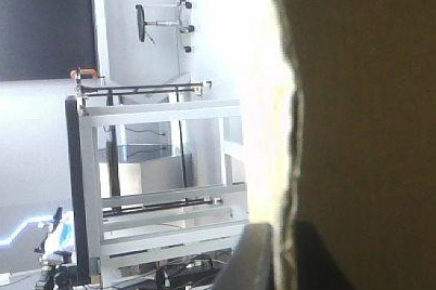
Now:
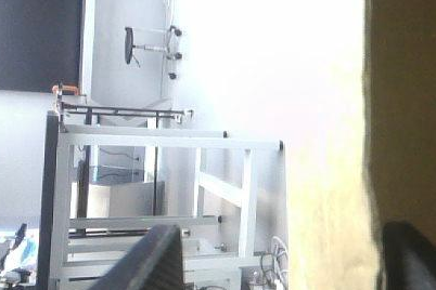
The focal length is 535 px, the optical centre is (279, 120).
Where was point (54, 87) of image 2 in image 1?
[72, 72]
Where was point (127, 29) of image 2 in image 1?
[137, 7]
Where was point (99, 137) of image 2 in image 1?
[120, 117]
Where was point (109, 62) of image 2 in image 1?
[123, 42]
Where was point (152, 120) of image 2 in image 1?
[173, 95]
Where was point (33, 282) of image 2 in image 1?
[74, 262]
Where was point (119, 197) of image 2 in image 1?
[150, 173]
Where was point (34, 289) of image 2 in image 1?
[75, 269]
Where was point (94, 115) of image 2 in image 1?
[115, 95]
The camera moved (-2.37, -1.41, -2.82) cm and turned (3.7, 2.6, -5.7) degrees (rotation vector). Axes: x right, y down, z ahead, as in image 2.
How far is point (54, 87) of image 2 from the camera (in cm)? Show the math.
Match in image 1: (72, 72)
Lens distortion: small
With the camera's turn undone = (72, 72) rotated by (-3.7, -2.6, 5.7) degrees = (49, 84)
Disparity in x = 49 - 54 = -5 px, too small to triangulate
Estimated depth ≈ 489.8 cm
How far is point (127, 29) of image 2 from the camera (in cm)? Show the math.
Match in image 1: (137, 7)
Lens distortion: small
With the camera's turn undone = (137, 7) rotated by (-3.7, -2.6, 5.7) degrees = (123, 27)
Disparity in x = 123 - 127 = -4 px, too small to triangulate
Estimated depth ≈ 542.3 cm
